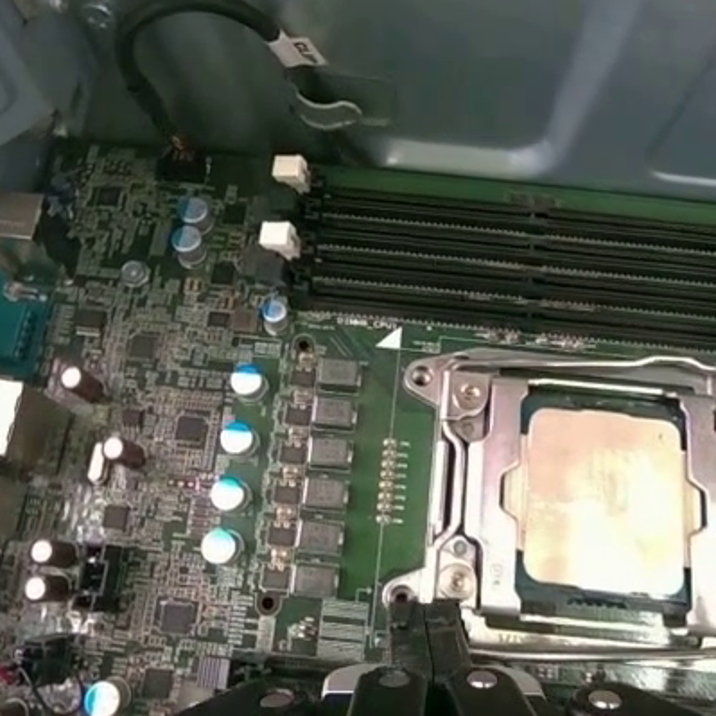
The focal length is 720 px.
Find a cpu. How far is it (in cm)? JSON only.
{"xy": [598, 503], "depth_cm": 17.3}
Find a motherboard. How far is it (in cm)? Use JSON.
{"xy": [169, 435], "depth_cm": 18.4}
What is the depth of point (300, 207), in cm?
18.8
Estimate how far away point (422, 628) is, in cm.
13.8
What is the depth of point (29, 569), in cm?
17.1
